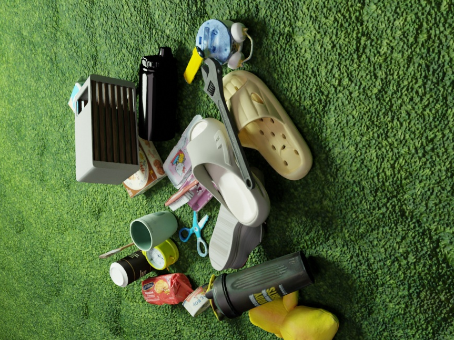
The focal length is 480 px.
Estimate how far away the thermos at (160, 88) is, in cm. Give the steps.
Edges: (160, 47), (160, 141)
True size across the line of sight ≈ 21.3 cm
Size in pixels = 141 - 47 = 94 px
Distance = focal length * true size / size in pixels = 480 * 21.3 / 94 = 108.8 cm
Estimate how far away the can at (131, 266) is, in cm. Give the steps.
Edges: (111, 278), (146, 259)
True size across the line of sight ≈ 11.0 cm
Size in pixels = sqrt((146 - 111)^2 + (278 - 259)^2) = 40 px
Distance = focal length * true size / size in pixels = 480 * 11.0 / 40 = 132.0 cm
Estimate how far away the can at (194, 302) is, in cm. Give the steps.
Edges: (183, 305), (207, 285)
True size across the line of sight ≈ 7.9 cm
Size in pixels = sqrt((207 - 183)^2 + (305 - 285)^2) = 31 px
Distance = focal length * true size / size in pixels = 480 * 7.9 / 31 = 122.3 cm
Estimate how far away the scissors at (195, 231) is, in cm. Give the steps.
Edges: (205, 214), (205, 256)
True size across the line of sight ≈ 10.4 cm
Size in pixels = 256 - 214 = 42 px
Distance = focal length * true size / size in pixels = 480 * 10.4 / 42 = 118.9 cm
